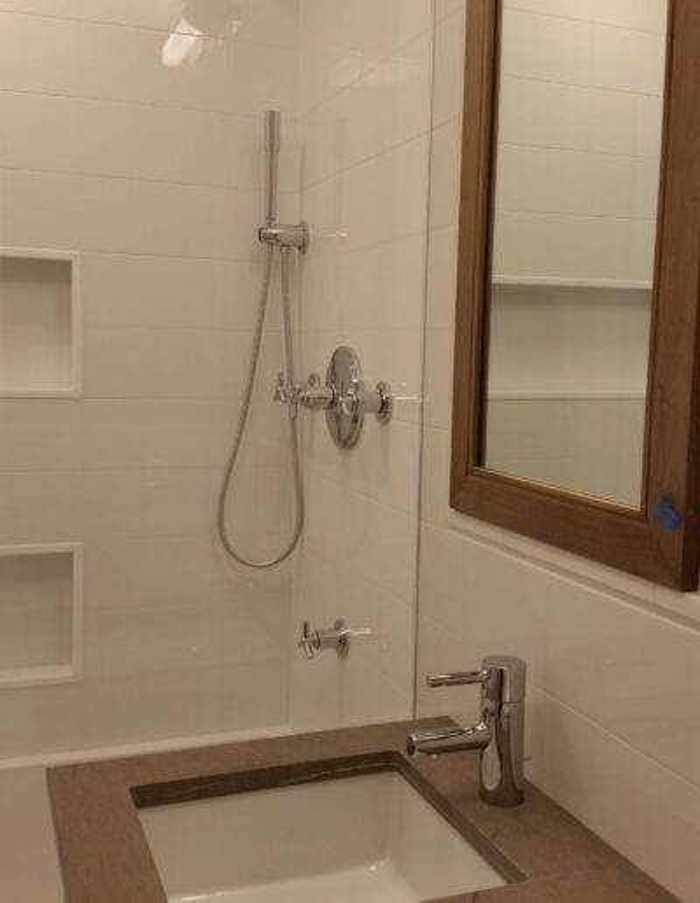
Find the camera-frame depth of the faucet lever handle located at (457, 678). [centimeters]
~171.9cm
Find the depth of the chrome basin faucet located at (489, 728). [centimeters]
~170.0cm
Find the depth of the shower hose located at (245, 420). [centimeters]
~265.6cm
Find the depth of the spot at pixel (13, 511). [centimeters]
~252.8cm
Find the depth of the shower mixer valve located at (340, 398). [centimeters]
~239.1cm
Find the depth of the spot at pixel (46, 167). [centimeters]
~249.0cm
